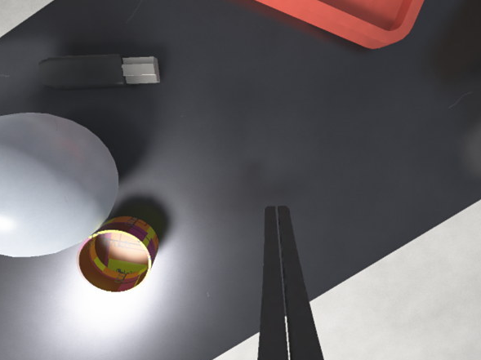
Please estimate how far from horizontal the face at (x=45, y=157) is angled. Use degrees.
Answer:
50
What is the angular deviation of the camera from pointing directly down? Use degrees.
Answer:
16
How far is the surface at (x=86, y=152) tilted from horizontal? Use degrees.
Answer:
76
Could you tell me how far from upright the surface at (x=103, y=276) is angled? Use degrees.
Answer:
2
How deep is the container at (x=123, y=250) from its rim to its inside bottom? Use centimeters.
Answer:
1.6
